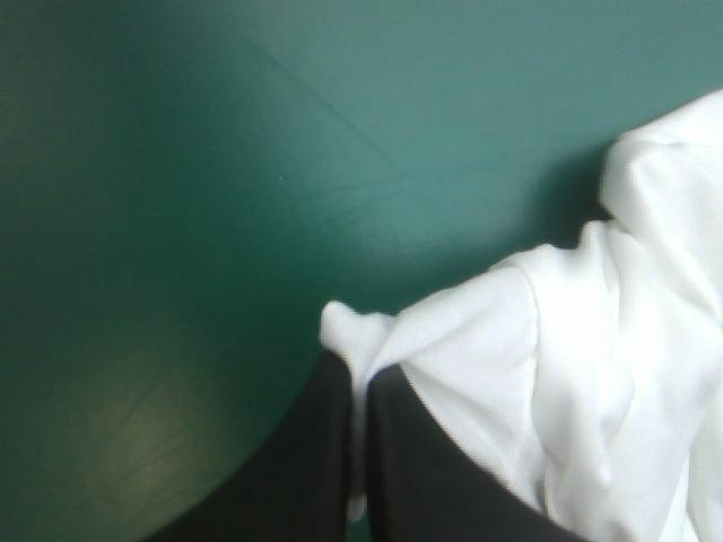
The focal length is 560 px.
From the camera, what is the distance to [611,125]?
24.4cm

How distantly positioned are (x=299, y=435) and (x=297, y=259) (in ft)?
0.543

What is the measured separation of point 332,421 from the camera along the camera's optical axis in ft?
0.284

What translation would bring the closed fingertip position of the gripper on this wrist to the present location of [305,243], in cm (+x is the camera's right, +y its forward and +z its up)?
(-2.4, 12.6, 3.1)

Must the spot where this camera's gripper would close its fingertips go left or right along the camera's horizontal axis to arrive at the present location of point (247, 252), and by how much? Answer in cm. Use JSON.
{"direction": "left", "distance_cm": 4.9}

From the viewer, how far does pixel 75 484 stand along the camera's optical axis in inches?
9.62

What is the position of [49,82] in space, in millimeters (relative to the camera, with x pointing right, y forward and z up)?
(-132, 242, 69)

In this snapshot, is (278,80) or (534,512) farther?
(278,80)

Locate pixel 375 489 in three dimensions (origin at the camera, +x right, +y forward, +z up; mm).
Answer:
(3, 89, -39)

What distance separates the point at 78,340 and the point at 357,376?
0.186 metres

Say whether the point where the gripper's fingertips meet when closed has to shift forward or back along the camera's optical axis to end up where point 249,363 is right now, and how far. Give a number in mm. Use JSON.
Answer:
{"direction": "forward", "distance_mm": 125}

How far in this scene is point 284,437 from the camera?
8.2cm

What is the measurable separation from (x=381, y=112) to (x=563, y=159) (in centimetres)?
8.2

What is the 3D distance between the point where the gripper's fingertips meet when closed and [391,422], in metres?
0.034

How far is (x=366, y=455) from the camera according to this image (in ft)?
0.339

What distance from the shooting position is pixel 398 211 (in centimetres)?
24.5

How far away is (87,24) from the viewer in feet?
0.791

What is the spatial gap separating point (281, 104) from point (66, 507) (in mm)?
199

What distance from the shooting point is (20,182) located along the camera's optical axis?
24.3cm

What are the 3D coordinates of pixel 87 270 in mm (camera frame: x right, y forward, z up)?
(-117, 245, -12)

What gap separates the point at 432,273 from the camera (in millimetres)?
245

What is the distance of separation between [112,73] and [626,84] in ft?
0.726

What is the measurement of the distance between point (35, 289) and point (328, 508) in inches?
8.88
